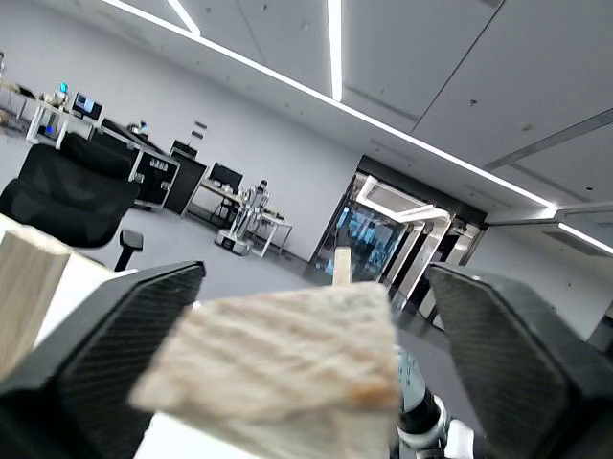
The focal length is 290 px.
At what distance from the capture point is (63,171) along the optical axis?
56.41 inches

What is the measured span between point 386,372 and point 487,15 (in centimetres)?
271.8

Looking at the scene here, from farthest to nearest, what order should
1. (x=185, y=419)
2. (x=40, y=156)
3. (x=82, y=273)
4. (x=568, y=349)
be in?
(x=40, y=156), (x=82, y=273), (x=185, y=419), (x=568, y=349)

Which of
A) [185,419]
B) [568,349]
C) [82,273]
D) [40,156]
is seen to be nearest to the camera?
[568,349]

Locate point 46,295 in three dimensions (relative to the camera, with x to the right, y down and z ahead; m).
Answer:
(-0.174, 0.029, 0.189)

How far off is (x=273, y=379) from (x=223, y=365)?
0.014 meters

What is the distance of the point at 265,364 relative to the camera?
0.254 ft

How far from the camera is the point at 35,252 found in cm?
18.3

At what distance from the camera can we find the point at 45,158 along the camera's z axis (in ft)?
4.574

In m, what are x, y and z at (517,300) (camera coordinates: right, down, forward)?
(0.043, 0.011, 0.062)

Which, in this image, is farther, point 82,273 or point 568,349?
point 82,273

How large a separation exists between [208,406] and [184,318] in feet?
0.086

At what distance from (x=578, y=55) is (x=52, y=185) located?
321.3 cm

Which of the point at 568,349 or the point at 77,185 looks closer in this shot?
the point at 568,349

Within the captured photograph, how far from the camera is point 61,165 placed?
4.697ft

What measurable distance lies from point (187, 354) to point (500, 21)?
274.9 centimetres

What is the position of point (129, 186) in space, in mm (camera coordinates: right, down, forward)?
(-1031, -356, 1639)

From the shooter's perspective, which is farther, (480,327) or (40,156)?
(40,156)

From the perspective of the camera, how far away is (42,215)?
51.17 inches

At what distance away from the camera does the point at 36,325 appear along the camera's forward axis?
189 millimetres

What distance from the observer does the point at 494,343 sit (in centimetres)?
6.1

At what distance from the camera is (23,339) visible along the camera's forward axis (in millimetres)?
183

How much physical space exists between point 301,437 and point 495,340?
0.050 metres
